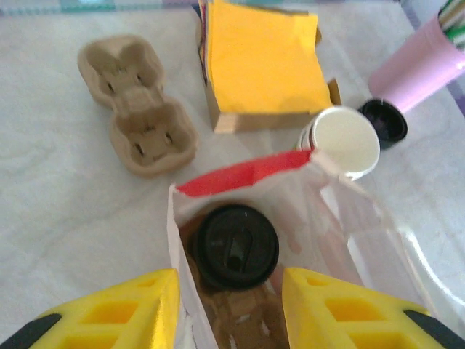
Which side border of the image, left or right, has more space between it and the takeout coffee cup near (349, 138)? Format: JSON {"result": "left"}
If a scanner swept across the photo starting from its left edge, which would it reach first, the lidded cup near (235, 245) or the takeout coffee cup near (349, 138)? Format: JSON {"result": "the lidded cup"}
